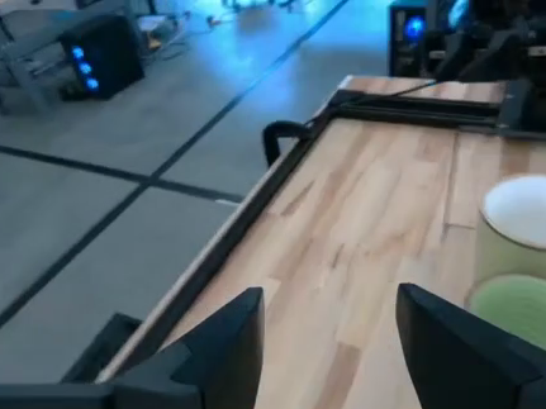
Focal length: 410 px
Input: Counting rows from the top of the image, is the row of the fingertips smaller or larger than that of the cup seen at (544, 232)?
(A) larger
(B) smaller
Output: A
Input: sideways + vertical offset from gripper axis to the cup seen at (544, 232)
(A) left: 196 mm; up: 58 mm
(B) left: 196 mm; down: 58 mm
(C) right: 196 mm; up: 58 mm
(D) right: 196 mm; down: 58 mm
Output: D
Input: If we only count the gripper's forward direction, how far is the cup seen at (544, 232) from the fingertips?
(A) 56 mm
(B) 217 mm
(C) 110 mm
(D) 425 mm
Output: B
